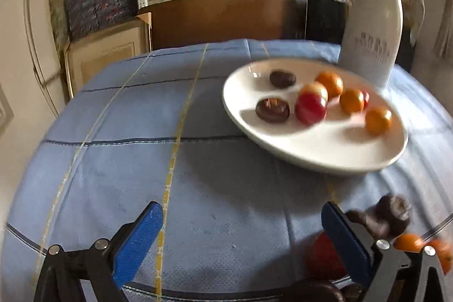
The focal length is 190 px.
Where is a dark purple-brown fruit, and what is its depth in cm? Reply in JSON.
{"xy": [271, 109], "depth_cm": 22.1}
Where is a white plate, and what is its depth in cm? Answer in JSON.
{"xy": [338, 144], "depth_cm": 20.9}
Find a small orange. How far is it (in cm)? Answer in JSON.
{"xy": [378, 119], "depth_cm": 20.3}
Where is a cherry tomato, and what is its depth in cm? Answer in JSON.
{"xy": [310, 106], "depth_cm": 21.0}
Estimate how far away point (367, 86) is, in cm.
27.3
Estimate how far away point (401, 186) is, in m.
0.171
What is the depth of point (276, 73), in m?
0.286
